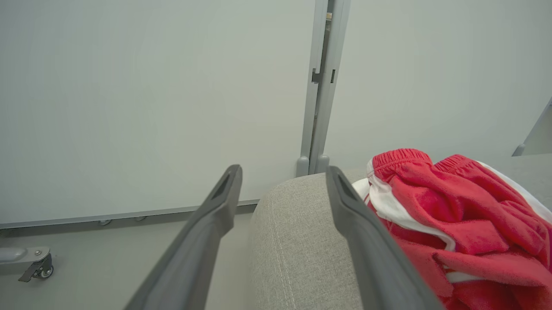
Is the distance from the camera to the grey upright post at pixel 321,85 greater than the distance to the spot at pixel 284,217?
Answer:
yes
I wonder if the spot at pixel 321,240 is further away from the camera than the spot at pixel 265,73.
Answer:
no
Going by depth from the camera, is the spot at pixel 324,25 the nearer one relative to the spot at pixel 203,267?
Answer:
no
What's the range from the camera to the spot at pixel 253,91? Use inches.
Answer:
21.5 inches
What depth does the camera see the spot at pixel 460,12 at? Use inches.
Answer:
21.4 inches
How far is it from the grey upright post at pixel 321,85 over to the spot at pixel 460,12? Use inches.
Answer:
16.7 inches
